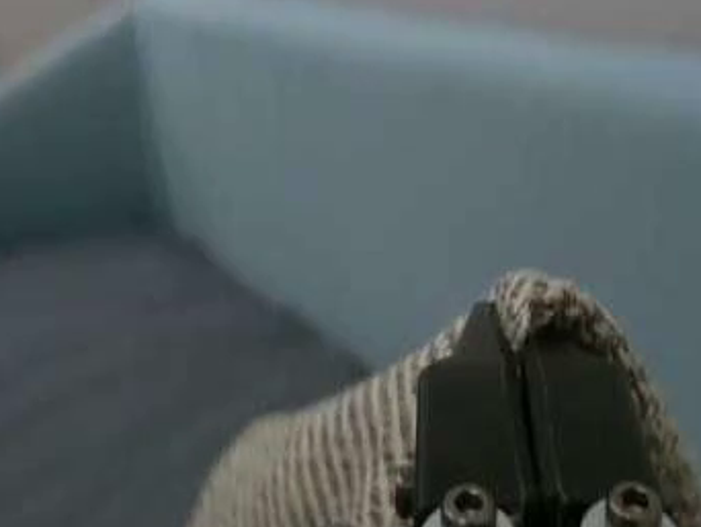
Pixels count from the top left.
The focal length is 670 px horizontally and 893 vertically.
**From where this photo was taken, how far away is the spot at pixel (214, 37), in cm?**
~112.1 cm

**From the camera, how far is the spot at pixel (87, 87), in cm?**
~137.0 cm

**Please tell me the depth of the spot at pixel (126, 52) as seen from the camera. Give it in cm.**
~139.8 cm

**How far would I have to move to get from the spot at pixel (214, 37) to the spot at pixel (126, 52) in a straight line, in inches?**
~14.0 in

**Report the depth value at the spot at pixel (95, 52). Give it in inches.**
~53.8 in

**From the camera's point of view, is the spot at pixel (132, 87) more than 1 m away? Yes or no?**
yes

